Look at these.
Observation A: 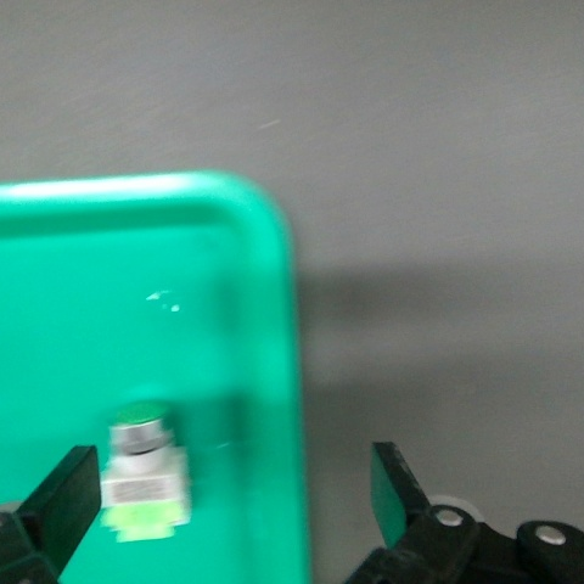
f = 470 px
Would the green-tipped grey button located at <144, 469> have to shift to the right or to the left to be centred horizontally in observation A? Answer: right
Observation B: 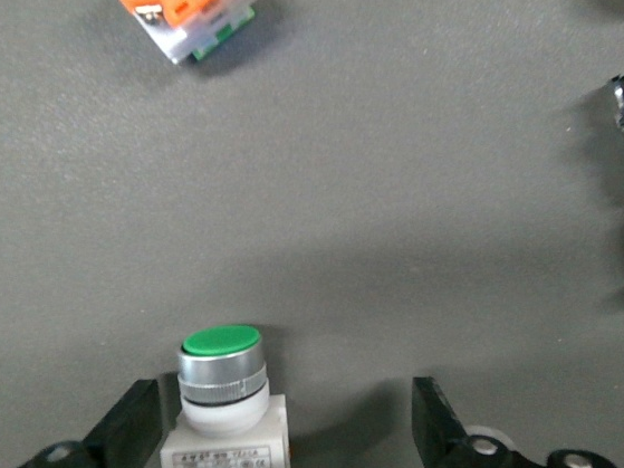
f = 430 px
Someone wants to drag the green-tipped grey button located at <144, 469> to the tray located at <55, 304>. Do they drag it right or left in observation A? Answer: left
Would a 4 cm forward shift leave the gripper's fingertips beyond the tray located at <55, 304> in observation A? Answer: Nope
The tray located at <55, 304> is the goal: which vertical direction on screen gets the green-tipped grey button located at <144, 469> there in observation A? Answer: up
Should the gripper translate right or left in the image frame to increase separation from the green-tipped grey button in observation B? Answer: right
